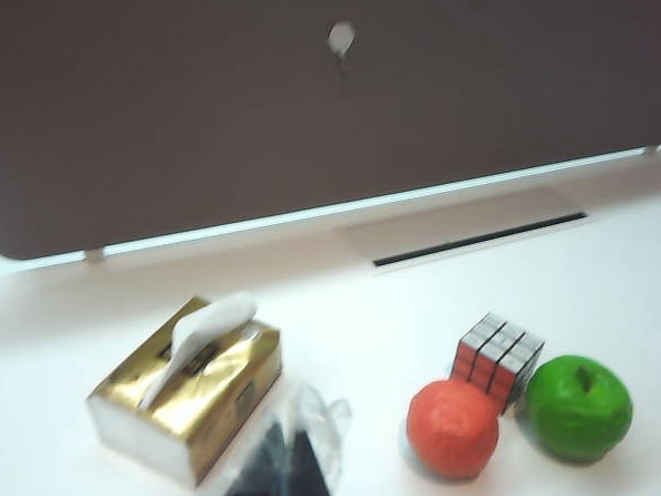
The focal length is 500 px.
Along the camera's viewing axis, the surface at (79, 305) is 556 millimeters out.
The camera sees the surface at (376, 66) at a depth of 620 millimeters.
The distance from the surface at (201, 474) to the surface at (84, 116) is 360 millimeters.
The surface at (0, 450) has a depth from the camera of 413 millimeters.
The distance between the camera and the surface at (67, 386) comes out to 469 millimeters.
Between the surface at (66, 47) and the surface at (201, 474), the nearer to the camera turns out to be the surface at (201, 474).
